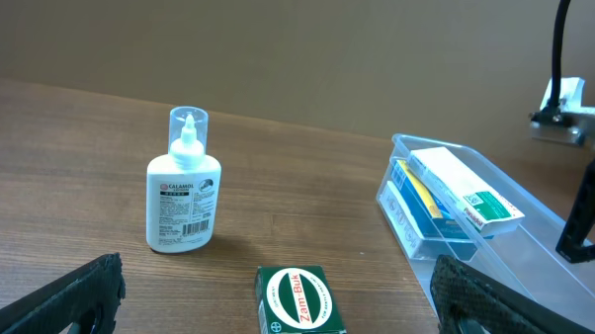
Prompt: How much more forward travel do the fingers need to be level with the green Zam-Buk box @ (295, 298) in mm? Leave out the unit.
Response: 114

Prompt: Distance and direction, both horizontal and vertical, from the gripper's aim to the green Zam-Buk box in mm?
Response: right: 14, down: 148

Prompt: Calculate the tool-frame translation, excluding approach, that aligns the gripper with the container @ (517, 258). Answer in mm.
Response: right: 277, down: 196

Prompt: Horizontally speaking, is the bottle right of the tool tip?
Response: No.

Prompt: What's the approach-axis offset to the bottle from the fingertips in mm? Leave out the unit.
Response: 159

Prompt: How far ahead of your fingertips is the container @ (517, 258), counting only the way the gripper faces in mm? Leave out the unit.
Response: 209

